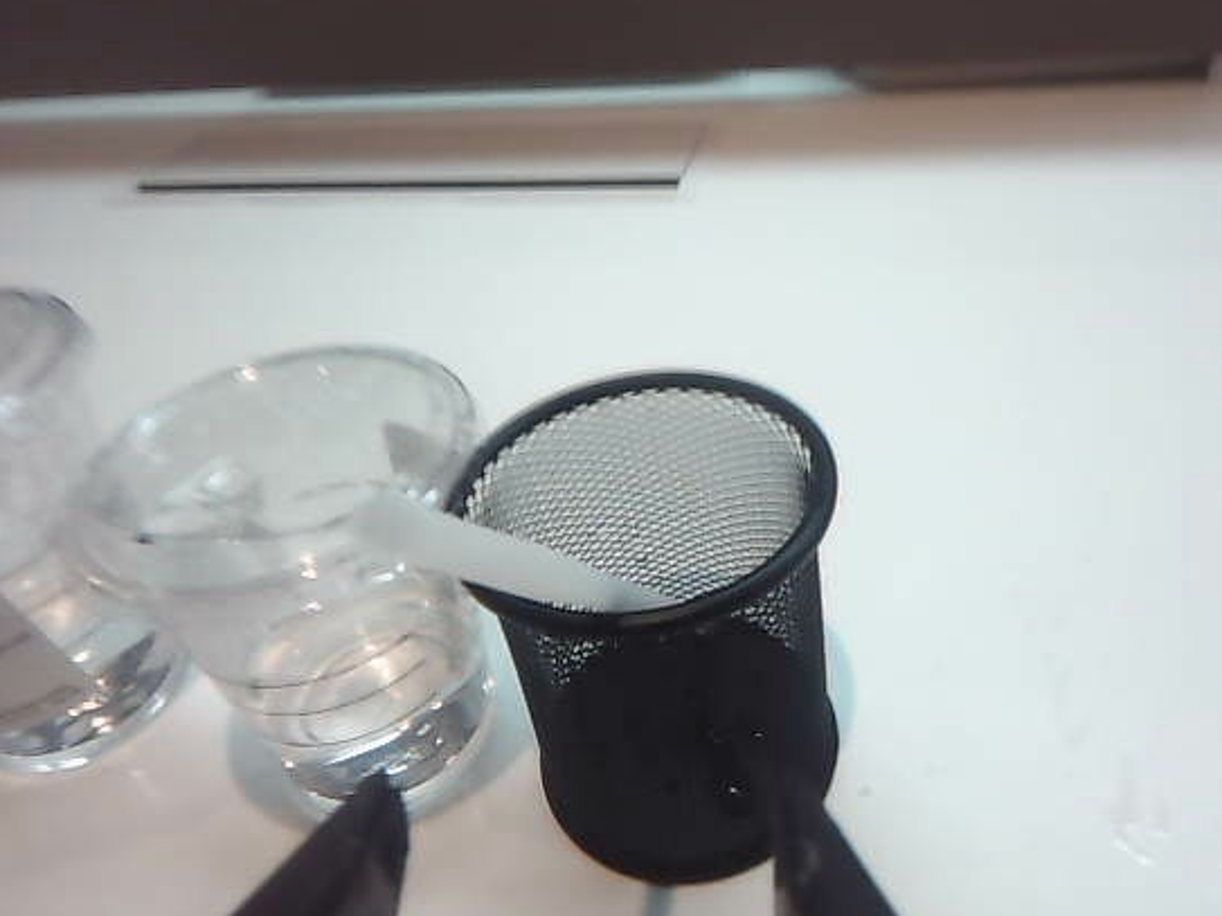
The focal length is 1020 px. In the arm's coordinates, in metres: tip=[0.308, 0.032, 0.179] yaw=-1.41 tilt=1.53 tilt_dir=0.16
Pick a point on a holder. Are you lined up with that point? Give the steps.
Holder: pixel (667, 647)
Spot straight below the gripper: below the image
Error right in the image ~ -0.003 m
Error up in the image ~ 0.092 m
Image right, in the arm's axes = (cos(yaw), sin(yaw)) = (cos(-1.41), sin(-1.41)) = (0.160, -0.987)
Image up, in the arm's axes = (-sin(yaw), cos(yaw)) = (0.987, 0.160)
Move = error right * image right + error up * image up = -0.003 * (0.160, -0.987) + 0.092 * (0.987, 0.160) = (0.090, 0.018) m
Goal = tip + move = (0.308, 0.032) + (0.090, 0.018) = (0.398, 0.050) m
Length of the move = sqrt(0.090**2 + 0.018**2) = 0.092 m
Lined up (within 0.02 m)? 0.092 >= 0.02, so no
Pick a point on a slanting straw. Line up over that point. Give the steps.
Slanting straw: pixel (500, 550)
Spot straight below the gripper: below the image
Error right in the image ~ -0.040 m
Error up in the image ~ 0.110 m
Image right, in the arm's axes = (cos(yaw), sin(yaw)) = (cos(-1.41), sin(-1.41)) = (0.160, -0.987)
Image up, in the arm's axes = (-sin(yaw), cos(yaw)) = (0.987, 0.160)
Move = error right * image right + error up * image up = -0.040 * (0.160, -0.987) + 0.110 * (0.987, 0.160) = (0.102, 0.057) m
Goal = tip + move = (0.308, 0.032) + (0.102, 0.057) = (0.410, 0.089) m
Length of the move = sqrt(0.102**2 + 0.057**2) = 0.117 m
Lined up before moving (within 0.02 m)? 0.117 >= 0.02, so no
